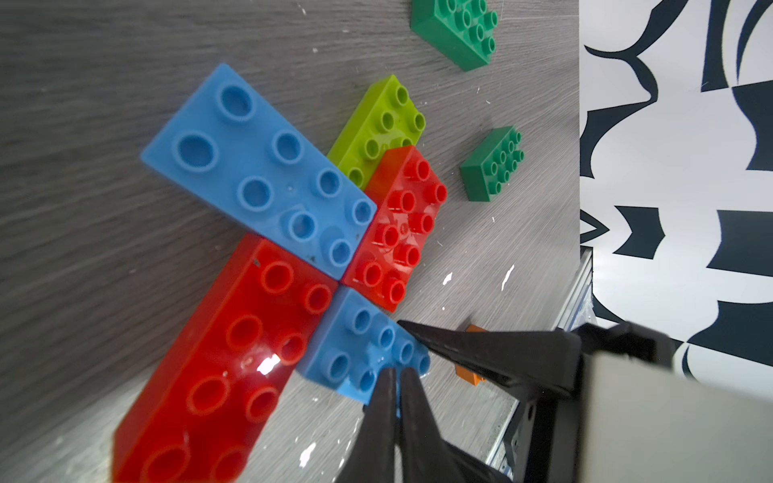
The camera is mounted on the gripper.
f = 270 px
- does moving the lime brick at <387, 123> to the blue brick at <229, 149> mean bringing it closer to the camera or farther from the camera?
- closer
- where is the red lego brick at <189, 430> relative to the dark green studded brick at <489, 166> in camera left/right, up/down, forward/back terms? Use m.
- left: 0.12 m / down: 0.09 m / back: 0.14 m
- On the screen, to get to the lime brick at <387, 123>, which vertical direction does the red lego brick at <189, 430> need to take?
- up
